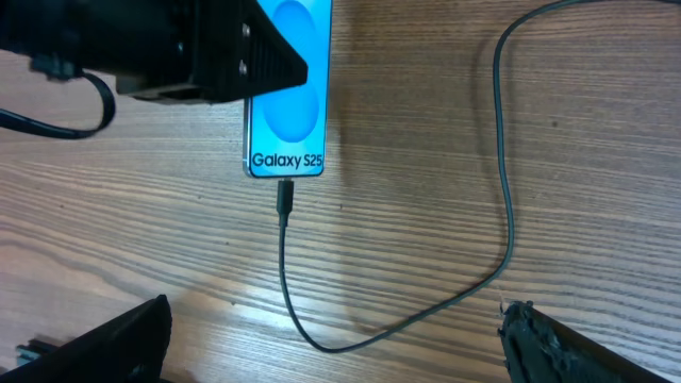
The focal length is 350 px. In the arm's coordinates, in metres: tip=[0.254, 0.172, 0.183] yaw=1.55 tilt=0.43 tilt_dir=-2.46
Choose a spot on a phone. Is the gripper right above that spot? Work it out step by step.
Phone: pixel (284, 113)
Going straight down, the gripper lands at: (406, 210)
Gap right in the image ≈ -0.077 m
Gap up in the image ≈ 0.072 m
Image right, in the arm's axes = (cos(yaw), sin(yaw)) = (cos(1.55), sin(1.55)) = (0.021, 1.000)
Image up, in the arm's axes = (-sin(yaw), cos(yaw)) = (-1.000, 0.021)
Move = gap right · image right + gap up · image up = -0.077 · (0.021, 1.000) + 0.072 · (-1.000, 0.021) = (-0.074, -0.075) m
New position = tip + move = (0.254, 0.172) + (-0.074, -0.075) = (0.180, 0.097) m
Distance to move = √((-0.074)² + (-0.075)²) = 0.105 m
Lined up (within 0.02 m)? 0.105 ≥ 0.02, so no
